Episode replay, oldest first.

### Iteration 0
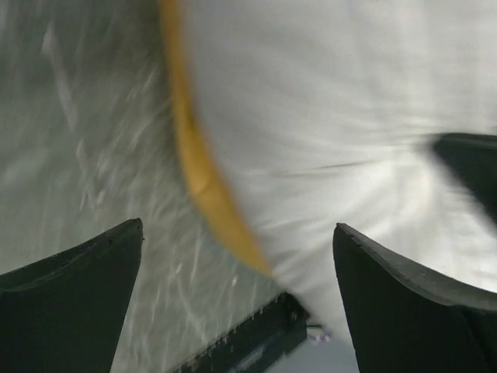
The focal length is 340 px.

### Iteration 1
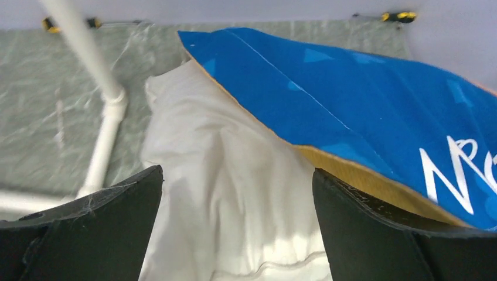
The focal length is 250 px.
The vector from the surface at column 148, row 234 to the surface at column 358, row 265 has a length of 3.8 inches.
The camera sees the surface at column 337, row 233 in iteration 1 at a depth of 4.2 inches.
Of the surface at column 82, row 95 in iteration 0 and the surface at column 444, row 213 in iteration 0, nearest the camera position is the surface at column 444, row 213 in iteration 0.

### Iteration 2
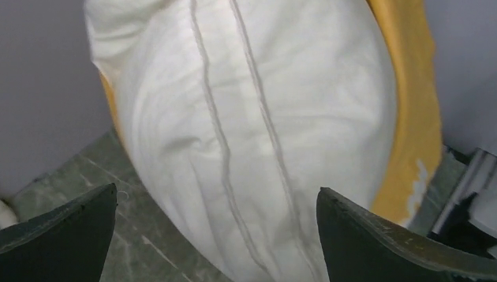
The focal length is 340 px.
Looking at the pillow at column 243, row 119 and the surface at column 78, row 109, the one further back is the surface at column 78, row 109.
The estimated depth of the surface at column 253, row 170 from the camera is 7.3 inches.
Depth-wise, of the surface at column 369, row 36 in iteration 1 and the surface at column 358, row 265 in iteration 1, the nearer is the surface at column 358, row 265 in iteration 1.
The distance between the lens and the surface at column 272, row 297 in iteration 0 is 23.0 inches.
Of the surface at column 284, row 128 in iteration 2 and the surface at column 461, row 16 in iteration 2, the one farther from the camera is the surface at column 461, row 16 in iteration 2.
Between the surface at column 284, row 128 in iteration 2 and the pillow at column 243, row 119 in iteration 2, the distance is 0.9 inches.
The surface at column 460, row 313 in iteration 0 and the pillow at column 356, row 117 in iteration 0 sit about 5.8 inches from each other.
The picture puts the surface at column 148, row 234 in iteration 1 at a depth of 5.0 inches.
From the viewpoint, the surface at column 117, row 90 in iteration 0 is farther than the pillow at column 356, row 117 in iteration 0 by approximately 7.5 inches.
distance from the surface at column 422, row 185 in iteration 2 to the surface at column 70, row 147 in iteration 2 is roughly 28.3 inches
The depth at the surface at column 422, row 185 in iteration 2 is 12.7 inches.
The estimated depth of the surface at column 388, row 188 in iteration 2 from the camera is 11.8 inches.
